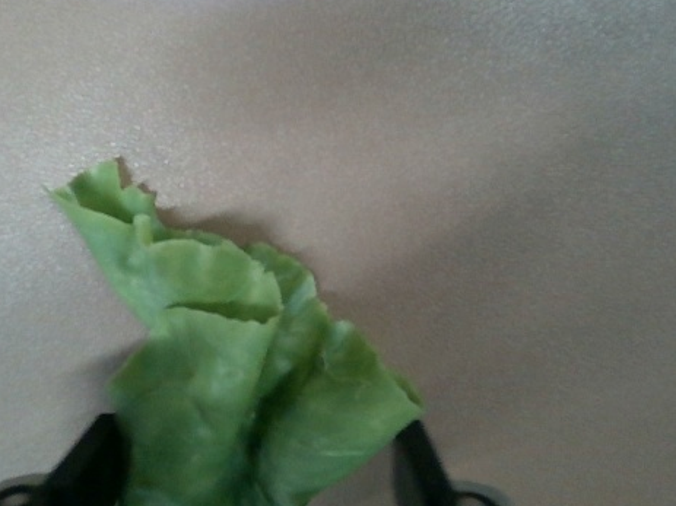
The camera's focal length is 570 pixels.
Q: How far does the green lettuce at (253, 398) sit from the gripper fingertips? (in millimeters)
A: Roughly 40 mm.
